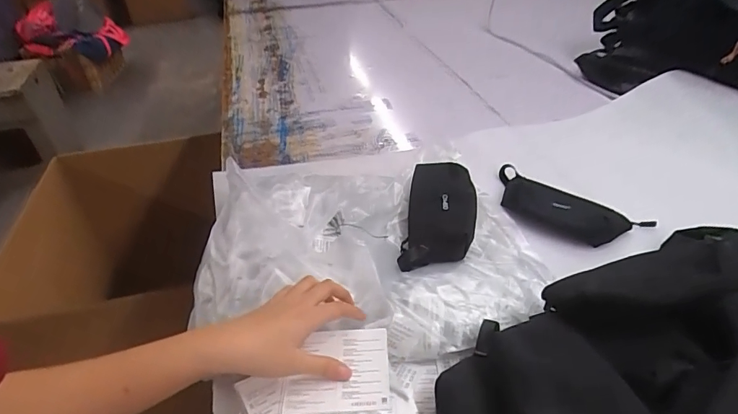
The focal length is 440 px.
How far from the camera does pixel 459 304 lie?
0.525 meters

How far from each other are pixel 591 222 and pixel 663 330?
27.6 centimetres

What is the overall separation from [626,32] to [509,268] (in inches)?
33.40

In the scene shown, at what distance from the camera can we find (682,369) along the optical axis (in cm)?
37.1

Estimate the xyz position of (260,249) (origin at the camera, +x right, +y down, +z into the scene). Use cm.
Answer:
(-13.4, 5.3, 55.0)

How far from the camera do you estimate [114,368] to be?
0.351 metres

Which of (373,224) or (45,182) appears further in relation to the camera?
(45,182)

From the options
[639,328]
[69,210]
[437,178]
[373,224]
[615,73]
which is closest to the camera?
[639,328]

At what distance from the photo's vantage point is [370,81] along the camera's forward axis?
68.83 inches

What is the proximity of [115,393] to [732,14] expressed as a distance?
3.628 ft

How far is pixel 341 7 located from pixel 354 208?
127.6cm

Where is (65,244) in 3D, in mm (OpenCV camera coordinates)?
(-832, 104, 1218)

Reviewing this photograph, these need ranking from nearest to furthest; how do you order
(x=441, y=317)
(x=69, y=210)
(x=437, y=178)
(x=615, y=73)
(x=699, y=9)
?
(x=441, y=317) → (x=437, y=178) → (x=699, y=9) → (x=615, y=73) → (x=69, y=210)

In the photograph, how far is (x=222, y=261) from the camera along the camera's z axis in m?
0.553

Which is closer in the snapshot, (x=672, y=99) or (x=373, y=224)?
(x=373, y=224)

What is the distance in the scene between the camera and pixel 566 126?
3.121ft

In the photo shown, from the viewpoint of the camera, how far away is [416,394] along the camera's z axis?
1.537 ft

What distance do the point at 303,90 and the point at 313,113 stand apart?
0.396 ft

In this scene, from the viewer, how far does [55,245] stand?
47.70 inches

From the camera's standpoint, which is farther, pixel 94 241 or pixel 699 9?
pixel 94 241

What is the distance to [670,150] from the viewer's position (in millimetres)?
949

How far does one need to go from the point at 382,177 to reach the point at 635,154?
615 millimetres

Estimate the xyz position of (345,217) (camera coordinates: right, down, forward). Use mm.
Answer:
(-32, 14, 614)
